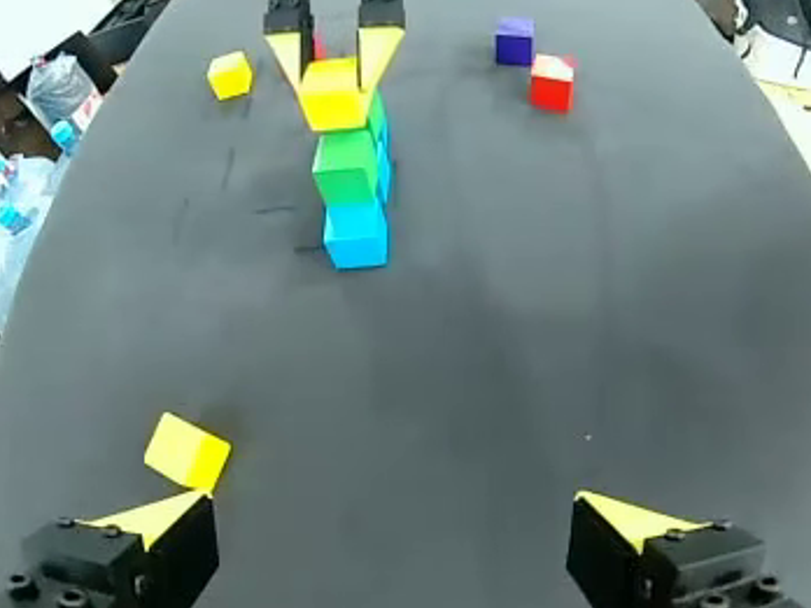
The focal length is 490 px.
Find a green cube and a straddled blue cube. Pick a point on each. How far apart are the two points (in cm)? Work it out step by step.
Green cube: at (346, 168), depth: about 25.0 cm
Straddled blue cube: at (355, 234), depth: about 26.7 cm
Offset across the image: about 3.3 cm
Depth offset = 26.7 - 25.0 = 1.7 cm
Total distance = sqrt(offset across the image^2 + depth offset^2) = sqrt(3.3^2 + 1.7^2) = 3.7 cm
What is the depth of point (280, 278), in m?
0.299
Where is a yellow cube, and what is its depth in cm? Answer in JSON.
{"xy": [189, 455], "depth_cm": 22.4}
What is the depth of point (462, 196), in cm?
30.3
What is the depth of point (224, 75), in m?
0.382
